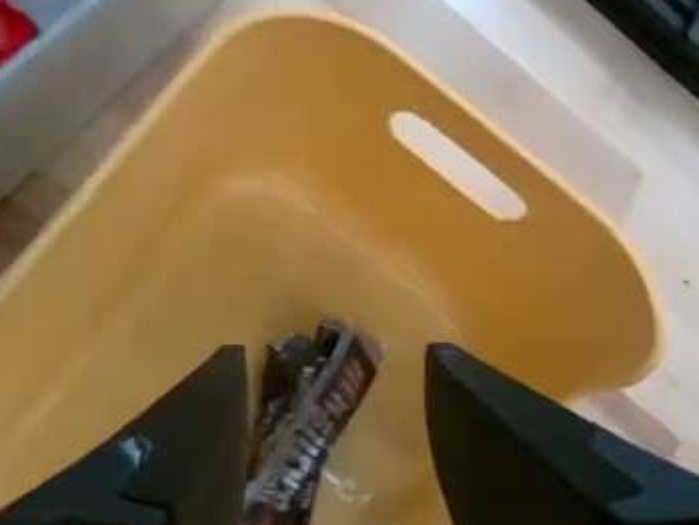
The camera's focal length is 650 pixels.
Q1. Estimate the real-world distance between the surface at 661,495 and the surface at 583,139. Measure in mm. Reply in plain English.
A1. approx 247 mm

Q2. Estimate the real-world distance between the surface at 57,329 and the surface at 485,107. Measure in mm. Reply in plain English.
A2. approx 188 mm

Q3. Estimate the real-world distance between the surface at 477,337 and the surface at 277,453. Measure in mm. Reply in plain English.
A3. approx 85 mm

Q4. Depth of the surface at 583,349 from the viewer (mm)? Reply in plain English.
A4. I'd estimate 194 mm.

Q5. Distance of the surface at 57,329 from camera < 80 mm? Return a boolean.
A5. False

